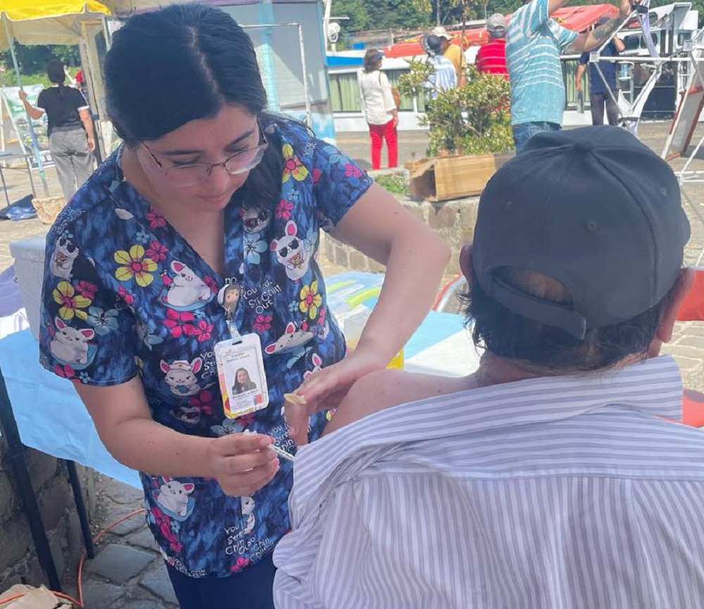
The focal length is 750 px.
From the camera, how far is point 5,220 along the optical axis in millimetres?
10320

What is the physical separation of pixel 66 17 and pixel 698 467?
10.1 meters

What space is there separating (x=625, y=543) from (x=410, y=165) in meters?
5.79

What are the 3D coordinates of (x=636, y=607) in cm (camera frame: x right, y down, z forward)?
(32, 34, 83)

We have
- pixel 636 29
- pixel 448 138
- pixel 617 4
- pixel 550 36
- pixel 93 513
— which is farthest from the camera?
pixel 617 4

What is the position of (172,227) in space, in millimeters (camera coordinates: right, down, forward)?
(-352, -150, 1462)

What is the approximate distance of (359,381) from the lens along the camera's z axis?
1.26 metres

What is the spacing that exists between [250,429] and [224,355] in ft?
0.66

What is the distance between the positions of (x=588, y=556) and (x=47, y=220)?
9937 mm

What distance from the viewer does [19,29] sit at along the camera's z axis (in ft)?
34.0

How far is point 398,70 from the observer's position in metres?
19.3

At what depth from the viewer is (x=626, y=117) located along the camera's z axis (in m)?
6.75

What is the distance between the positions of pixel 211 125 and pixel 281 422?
2.11 feet

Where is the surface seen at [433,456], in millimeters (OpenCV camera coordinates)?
(101, 189, 928)

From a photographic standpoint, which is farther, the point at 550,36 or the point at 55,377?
the point at 550,36

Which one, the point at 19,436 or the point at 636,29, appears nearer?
the point at 19,436

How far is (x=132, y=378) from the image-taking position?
1474 mm

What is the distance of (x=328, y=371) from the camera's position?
4.72 feet

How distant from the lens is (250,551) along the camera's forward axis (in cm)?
163

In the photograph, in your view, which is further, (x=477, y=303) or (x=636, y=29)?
(x=636, y=29)

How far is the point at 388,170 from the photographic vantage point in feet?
26.7

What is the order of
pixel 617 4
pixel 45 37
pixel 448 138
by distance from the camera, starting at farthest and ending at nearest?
pixel 617 4 > pixel 45 37 > pixel 448 138

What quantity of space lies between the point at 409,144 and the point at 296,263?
45.8ft
